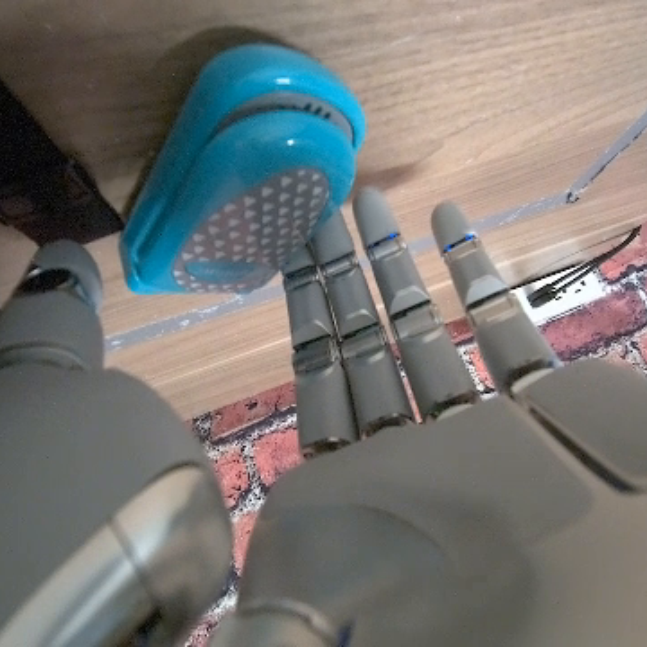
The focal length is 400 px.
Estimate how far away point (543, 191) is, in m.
0.262
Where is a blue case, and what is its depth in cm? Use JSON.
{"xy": [254, 171], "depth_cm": 10.0}
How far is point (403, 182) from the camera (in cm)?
18.9
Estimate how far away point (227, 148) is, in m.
0.095
